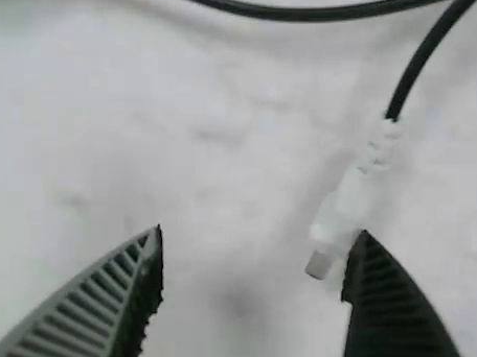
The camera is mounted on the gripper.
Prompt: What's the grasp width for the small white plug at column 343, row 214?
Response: Close to 1.2 cm.

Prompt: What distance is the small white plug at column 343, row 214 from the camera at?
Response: 14.3 cm from the camera.

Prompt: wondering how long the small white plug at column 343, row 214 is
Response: Roughly 5.5 cm at its longest.

